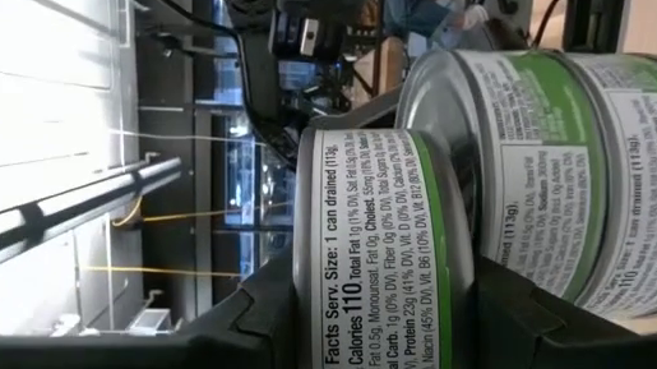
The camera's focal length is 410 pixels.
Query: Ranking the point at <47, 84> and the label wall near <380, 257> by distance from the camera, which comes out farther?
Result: point at <47, 84>
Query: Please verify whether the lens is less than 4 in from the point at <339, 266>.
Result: yes
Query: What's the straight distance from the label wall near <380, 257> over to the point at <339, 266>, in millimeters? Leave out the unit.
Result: 8
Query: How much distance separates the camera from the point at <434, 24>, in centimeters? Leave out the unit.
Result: 228.9
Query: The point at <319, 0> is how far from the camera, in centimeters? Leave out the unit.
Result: 27.4
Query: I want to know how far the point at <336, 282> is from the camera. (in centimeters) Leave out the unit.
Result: 7.3
